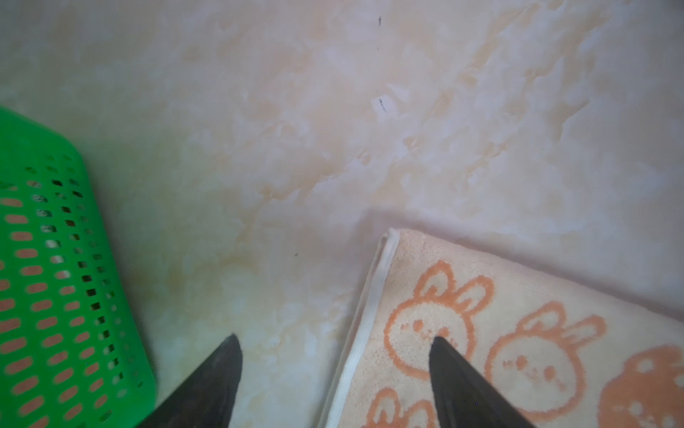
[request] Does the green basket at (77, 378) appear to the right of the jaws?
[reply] no
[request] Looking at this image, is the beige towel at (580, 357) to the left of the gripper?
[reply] no
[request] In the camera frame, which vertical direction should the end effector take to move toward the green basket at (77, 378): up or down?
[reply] down
